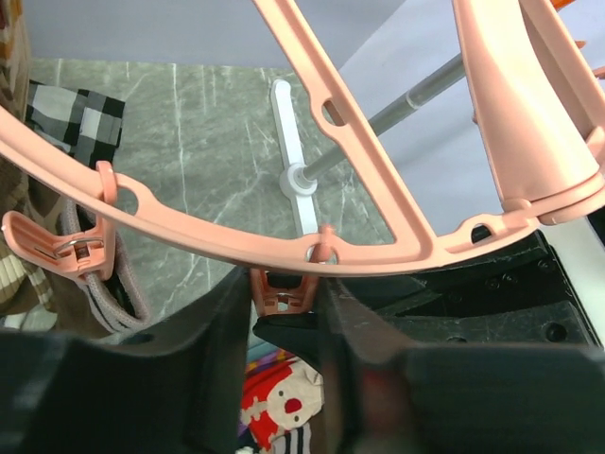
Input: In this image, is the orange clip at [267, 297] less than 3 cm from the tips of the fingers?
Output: yep
